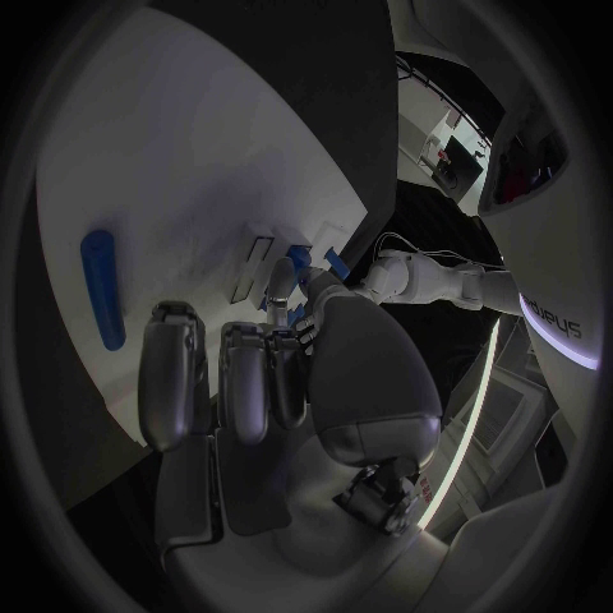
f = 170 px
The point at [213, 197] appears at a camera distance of 0.076 m.
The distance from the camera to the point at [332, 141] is 0.112 m.
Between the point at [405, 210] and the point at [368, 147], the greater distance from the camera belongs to the point at [405, 210].
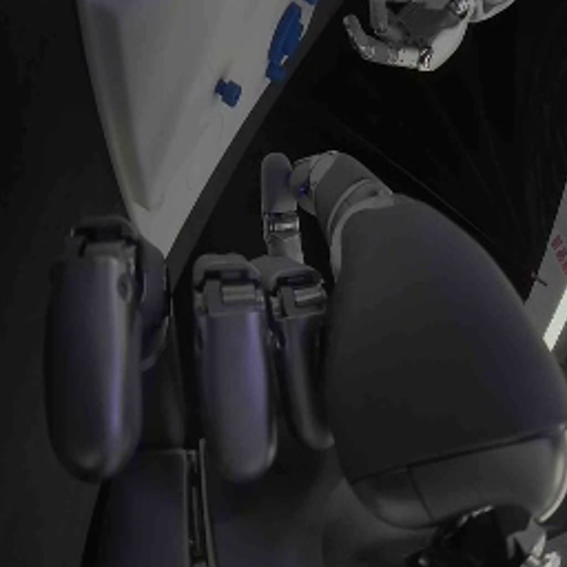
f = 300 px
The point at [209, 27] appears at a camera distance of 0.122 m.
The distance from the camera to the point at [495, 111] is 0.773 m.
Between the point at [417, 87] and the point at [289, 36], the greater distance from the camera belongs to the point at [417, 87].
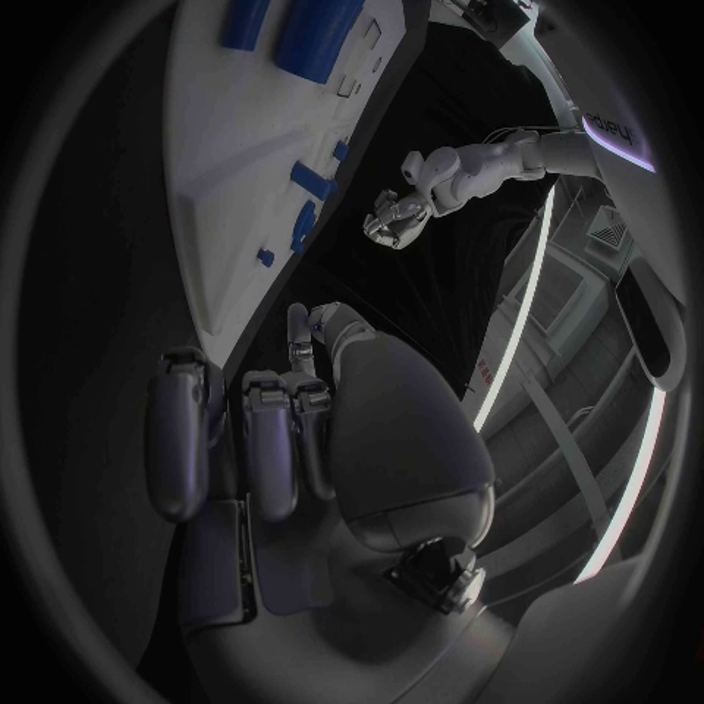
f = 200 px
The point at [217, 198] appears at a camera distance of 0.074 m.
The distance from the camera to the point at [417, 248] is 0.869 m.
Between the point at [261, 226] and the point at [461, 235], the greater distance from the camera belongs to the point at [461, 235].
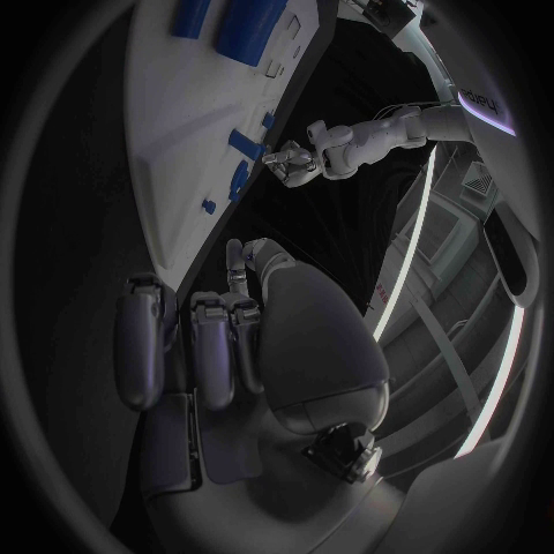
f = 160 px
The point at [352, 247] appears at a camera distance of 1.070 m.
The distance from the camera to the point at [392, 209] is 1.120 m.
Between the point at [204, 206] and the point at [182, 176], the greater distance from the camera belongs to the point at [204, 206].
